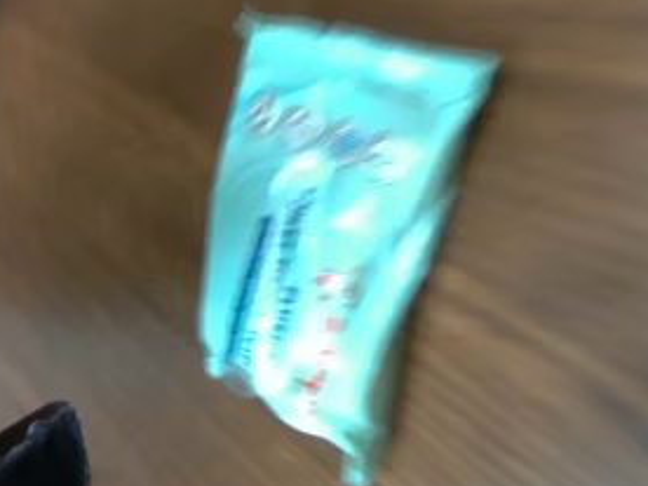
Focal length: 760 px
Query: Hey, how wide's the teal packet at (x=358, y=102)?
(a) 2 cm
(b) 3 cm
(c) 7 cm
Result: c
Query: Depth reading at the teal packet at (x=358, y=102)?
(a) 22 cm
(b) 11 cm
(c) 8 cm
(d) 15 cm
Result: a
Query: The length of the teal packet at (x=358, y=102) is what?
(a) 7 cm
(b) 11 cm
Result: b
